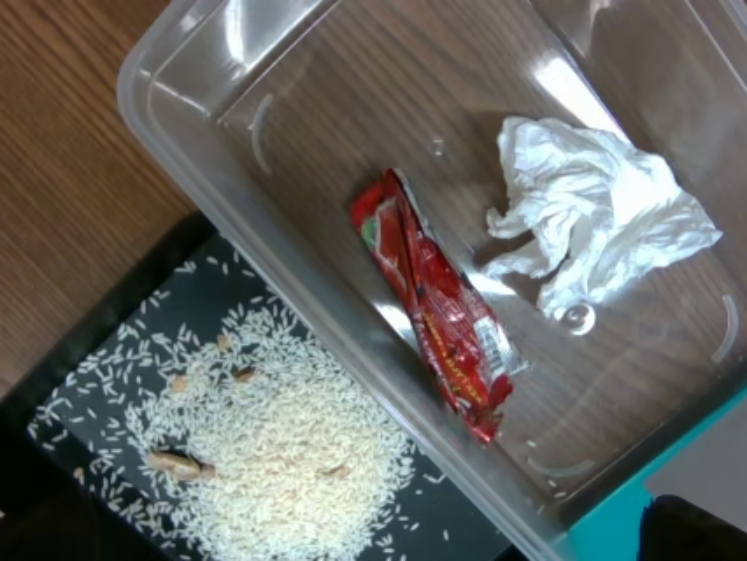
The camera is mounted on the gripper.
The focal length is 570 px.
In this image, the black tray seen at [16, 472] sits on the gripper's left.
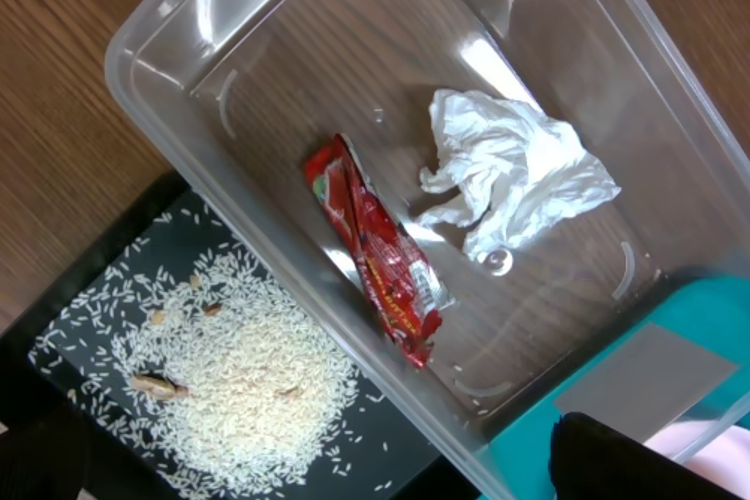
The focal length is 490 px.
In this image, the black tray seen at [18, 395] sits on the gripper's left.
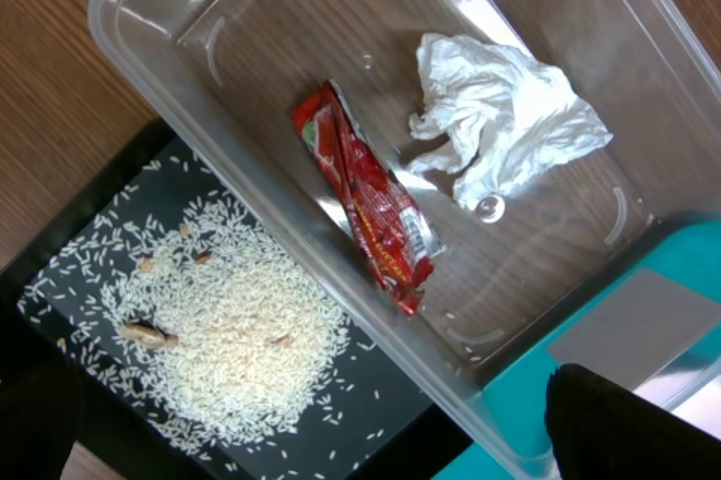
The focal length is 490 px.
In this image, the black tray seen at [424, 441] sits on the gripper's right.
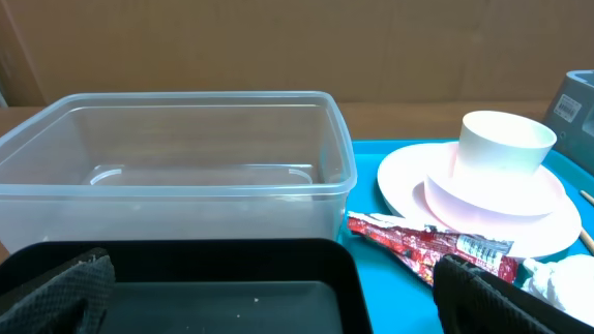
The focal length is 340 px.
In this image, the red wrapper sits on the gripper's right.
